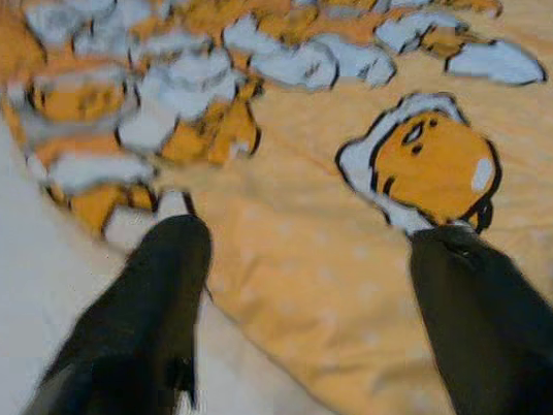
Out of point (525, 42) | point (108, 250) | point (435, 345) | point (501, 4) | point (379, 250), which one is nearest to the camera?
point (435, 345)

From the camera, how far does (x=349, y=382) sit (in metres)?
0.238

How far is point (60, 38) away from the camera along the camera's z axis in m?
0.654

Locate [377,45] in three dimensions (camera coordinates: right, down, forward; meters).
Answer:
(0.136, -0.220, 0.575)

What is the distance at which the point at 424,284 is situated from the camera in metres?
0.095

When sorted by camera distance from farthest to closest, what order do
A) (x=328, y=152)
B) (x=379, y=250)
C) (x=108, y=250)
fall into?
(x=328, y=152), (x=108, y=250), (x=379, y=250)

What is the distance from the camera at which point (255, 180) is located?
379mm

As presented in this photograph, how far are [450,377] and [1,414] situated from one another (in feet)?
0.937

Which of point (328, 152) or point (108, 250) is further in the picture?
point (328, 152)

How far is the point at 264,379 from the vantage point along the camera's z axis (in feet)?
0.870

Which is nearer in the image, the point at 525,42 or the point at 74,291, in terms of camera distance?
the point at 74,291

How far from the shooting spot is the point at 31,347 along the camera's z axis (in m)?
0.290

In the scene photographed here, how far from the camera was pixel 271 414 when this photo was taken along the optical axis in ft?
0.821

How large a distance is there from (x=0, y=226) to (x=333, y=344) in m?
0.320

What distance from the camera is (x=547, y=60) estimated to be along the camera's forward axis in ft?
1.704

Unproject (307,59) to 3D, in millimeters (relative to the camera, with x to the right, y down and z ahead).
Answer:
(40, -194, 553)

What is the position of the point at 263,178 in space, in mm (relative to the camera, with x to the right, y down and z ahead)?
(-12, -26, 383)

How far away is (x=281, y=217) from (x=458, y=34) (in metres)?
0.448

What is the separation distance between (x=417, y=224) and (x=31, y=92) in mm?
498

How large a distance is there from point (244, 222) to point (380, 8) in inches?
21.49

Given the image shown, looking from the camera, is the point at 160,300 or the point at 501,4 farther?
the point at 501,4

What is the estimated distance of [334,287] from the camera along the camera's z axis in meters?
0.264

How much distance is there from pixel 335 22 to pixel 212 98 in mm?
279
